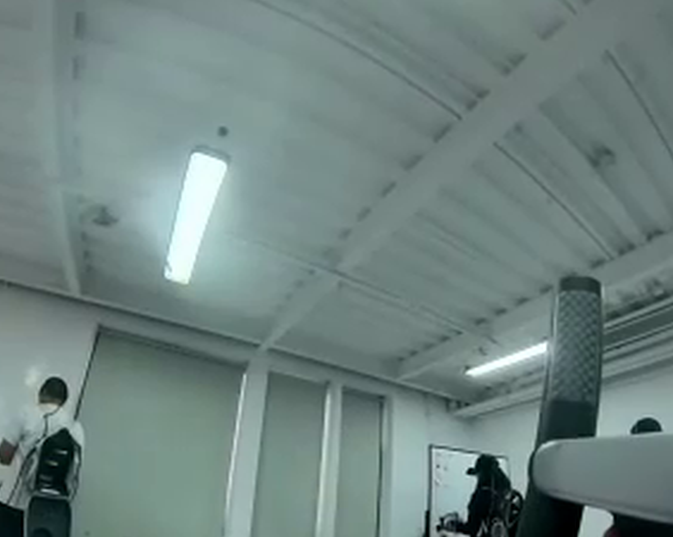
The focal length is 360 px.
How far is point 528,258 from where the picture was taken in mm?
2913

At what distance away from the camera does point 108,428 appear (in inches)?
114.13

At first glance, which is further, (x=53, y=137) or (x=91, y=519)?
(x=91, y=519)

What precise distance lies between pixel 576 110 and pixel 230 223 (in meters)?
2.384

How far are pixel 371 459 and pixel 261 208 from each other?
3.478 m

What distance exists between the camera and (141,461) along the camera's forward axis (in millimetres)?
2895

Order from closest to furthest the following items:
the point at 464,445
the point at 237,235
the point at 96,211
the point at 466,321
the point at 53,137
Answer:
the point at 53,137
the point at 96,211
the point at 237,235
the point at 466,321
the point at 464,445

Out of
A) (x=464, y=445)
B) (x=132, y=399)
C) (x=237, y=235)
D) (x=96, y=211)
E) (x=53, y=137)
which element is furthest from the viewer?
(x=464, y=445)

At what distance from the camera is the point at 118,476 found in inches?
106.23

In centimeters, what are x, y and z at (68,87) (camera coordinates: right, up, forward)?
(-143.3, 110.2, 172.1)

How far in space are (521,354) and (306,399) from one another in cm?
256.1

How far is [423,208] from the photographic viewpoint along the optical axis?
2.593m

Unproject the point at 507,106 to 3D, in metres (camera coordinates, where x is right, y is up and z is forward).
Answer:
(0.855, 0.859, 1.790)

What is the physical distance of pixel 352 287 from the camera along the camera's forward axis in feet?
11.135

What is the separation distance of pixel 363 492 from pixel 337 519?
1.694ft

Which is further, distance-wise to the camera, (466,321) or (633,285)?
(466,321)

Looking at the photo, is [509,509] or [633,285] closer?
[509,509]

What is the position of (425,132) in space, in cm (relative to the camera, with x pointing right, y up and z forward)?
(51.2, 80.0, 212.2)

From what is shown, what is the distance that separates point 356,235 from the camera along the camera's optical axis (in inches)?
108.87

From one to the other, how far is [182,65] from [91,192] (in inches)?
46.29

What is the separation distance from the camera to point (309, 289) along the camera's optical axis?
3.279m

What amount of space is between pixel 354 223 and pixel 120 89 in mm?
1746

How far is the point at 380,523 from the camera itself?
148.23 inches
